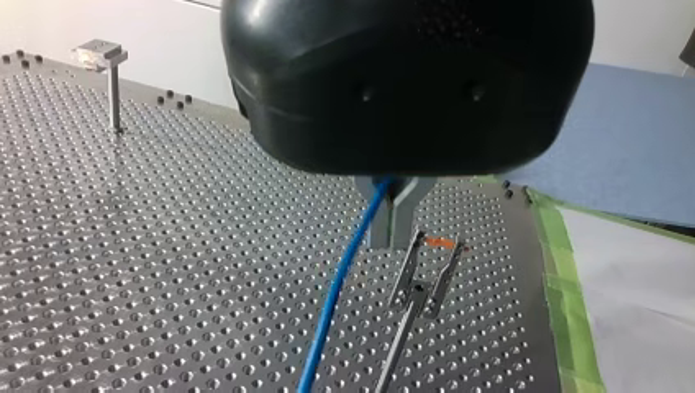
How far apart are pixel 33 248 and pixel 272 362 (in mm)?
240

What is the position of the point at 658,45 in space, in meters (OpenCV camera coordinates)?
(0.727, -0.399, 1.190)

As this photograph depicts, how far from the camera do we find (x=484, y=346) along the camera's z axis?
1.495 feet

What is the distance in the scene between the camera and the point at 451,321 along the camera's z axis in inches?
18.62

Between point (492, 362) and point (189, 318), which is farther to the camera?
point (492, 362)

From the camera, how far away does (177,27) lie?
1185 mm

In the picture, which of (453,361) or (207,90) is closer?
(453,361)

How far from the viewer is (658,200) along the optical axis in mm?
788

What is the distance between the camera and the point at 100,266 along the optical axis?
0.438m

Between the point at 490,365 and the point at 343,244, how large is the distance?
193mm

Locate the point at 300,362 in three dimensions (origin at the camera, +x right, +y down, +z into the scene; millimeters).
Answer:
(-42, 120, 397)

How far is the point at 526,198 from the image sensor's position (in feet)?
2.391

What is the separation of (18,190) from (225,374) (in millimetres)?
305

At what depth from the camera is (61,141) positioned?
59.0cm

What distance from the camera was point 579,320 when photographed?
51.8 centimetres

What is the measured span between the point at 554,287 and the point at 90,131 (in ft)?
1.922

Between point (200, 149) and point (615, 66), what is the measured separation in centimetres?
92.7

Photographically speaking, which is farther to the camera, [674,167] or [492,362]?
[674,167]

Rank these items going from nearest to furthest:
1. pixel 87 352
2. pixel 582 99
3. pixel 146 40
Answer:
pixel 87 352, pixel 582 99, pixel 146 40

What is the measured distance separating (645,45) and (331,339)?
1.161m

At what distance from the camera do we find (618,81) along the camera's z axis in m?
1.047

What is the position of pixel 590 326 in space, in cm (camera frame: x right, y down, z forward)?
(24.5, 11.9, 51.6)

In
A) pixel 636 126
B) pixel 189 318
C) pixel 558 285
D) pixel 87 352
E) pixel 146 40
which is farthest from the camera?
pixel 146 40
